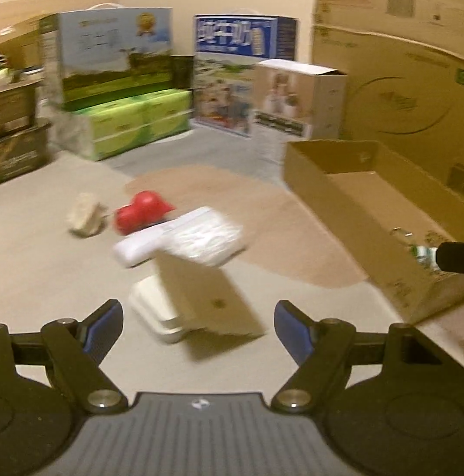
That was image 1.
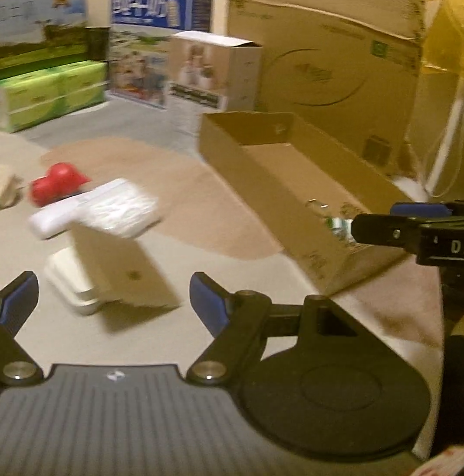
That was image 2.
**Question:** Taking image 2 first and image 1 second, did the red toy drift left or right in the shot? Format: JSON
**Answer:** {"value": "right"}

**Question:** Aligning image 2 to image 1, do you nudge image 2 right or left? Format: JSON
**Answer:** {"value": "right"}

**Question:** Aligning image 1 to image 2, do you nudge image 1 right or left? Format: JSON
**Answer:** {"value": "left"}

